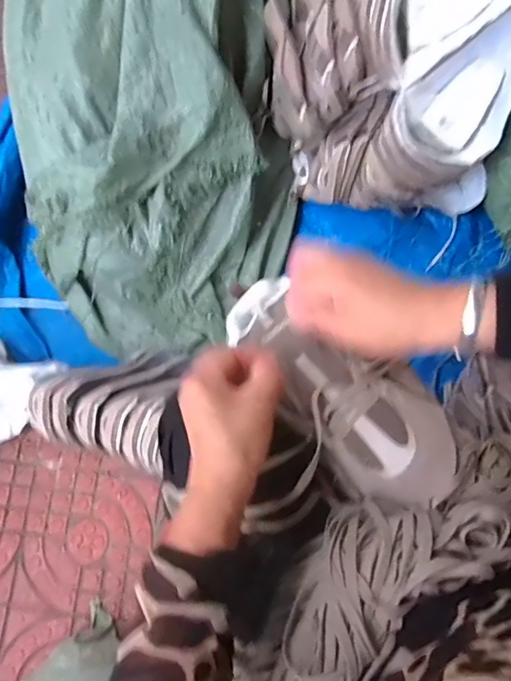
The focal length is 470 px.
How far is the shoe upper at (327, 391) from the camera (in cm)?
41.4
